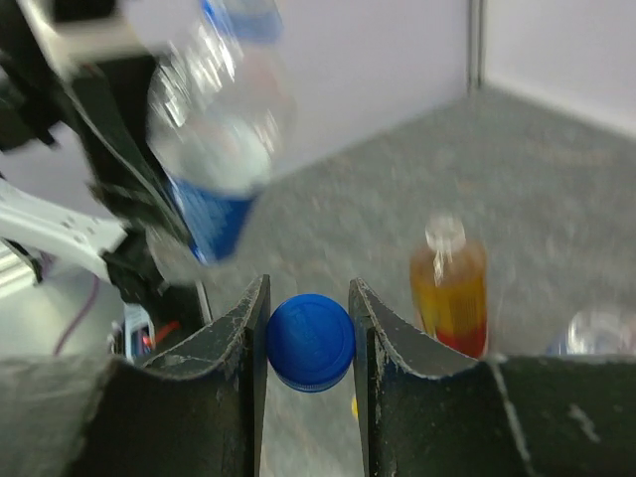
delta depth the spot at (85,220) vs the spot at (200,444) (metres)? ~0.428 meters.
Given the spot at (528,127) and the spot at (276,397), return the one farther from the camera. The spot at (528,127).
What's the camera's distance to the spot at (326,68) (metres)? ~0.773 meters.
In the actual world, the spot at (200,444) is how far from the spot at (461,94) (metres)? ~0.933 meters.
Please determine whether the spot at (461,94) is closer to the camera than the spot at (575,298). No.
